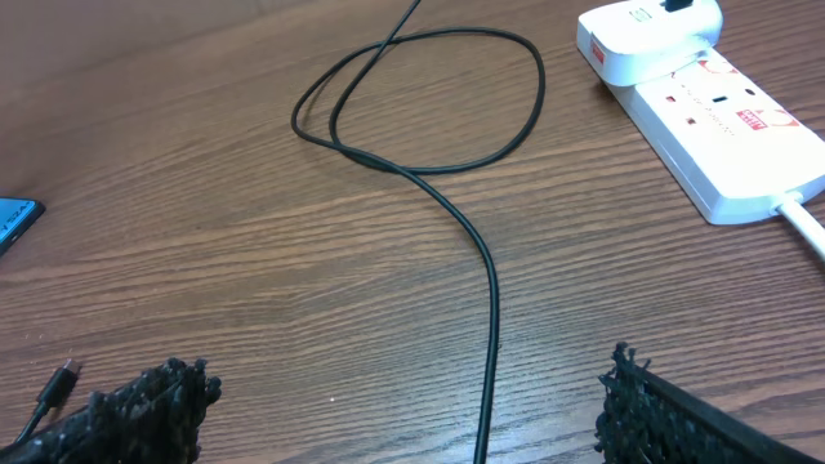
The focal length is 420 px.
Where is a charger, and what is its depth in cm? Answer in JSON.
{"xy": [740, 152], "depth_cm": 21.4}
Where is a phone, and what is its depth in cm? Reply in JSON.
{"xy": [21, 212], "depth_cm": 37.8}
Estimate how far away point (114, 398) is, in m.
0.070
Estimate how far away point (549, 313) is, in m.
0.214
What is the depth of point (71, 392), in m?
0.256
